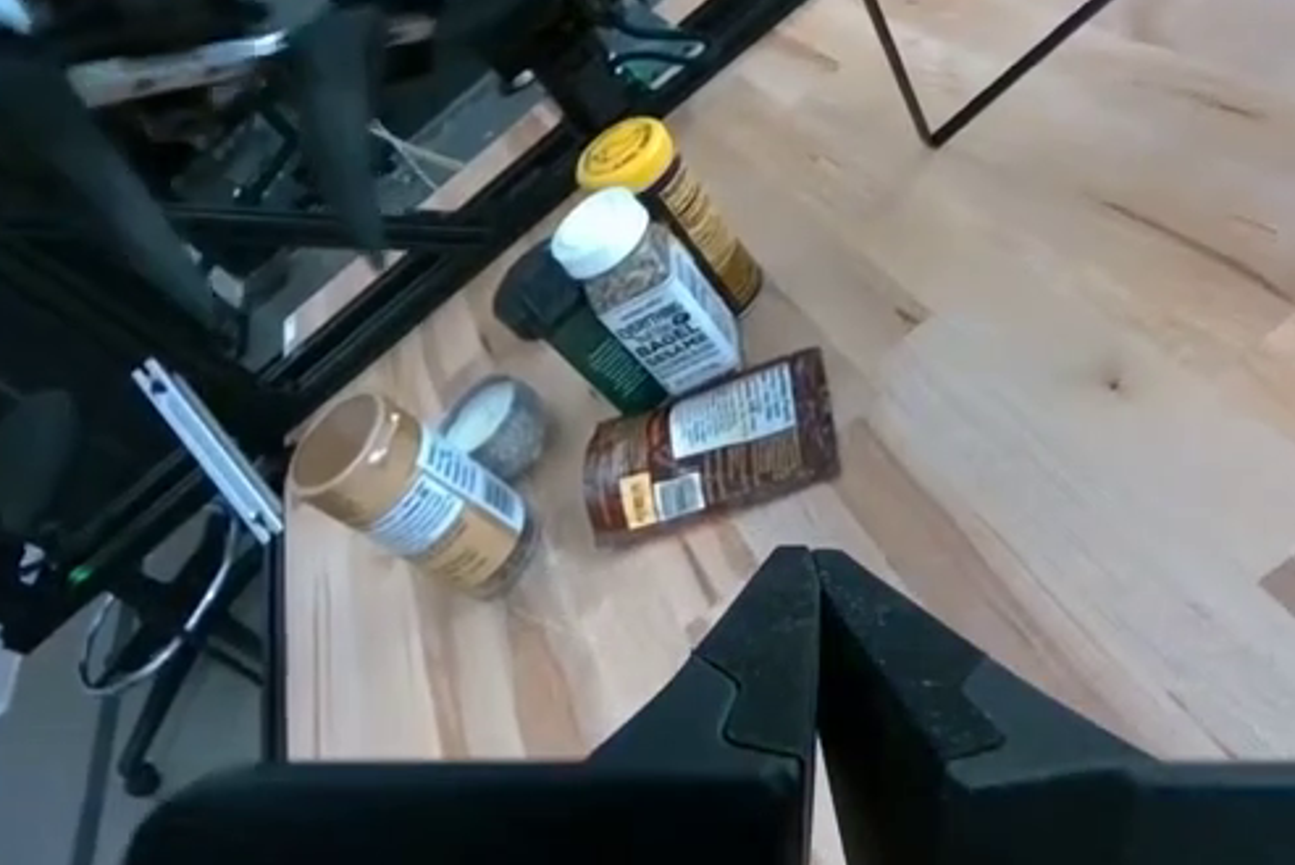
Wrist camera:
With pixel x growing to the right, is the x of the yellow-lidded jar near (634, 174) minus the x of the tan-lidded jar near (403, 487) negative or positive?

positive

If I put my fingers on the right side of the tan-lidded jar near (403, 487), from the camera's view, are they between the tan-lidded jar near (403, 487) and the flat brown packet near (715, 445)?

yes

